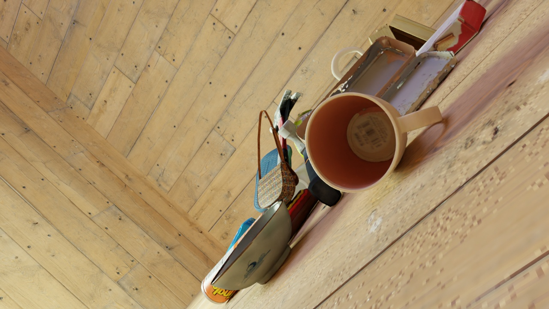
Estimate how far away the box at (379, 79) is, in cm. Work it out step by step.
Edges: (331, 64), (443, 79)
Real size parallel to the image plane ≈ 16.8 cm
Size in the image = √((443 − 331)² + (79 − 64)²) = 113 px
Focal length ≈ 390 px
Distance from the camera = focal length × real size / size in the image = 390 × 16.8 / 113 = 58.0 cm
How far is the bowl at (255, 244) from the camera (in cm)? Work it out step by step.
Edges: (285, 204), (224, 289)
Real size parallel to the image plane ≈ 14.5 cm
Size in the image = √((285 − 224)² + (289 − 204)²) = 105 px
Distance from the camera = focal length × real size / size in the image = 390 × 14.5 / 105 = 53.9 cm
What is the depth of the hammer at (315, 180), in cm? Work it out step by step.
Edges: (279, 121), (335, 205)
Real size parallel to the image plane ≈ 16.8 cm
Size in the image = √((335 − 279)² + (205 − 121)²) = 101 px
Distance from the camera = focal length × real size / size in the image = 390 × 16.8 / 101 = 64.9 cm
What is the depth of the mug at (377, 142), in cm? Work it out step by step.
Edges: (308, 120), (442, 120)
Real size parallel to the image plane ≈ 12.5 cm
Size in the image = 442 − 308 = 134 px
Distance from the camera = focal length × real size / size in the image = 390 × 12.5 / 134 = 36.4 cm
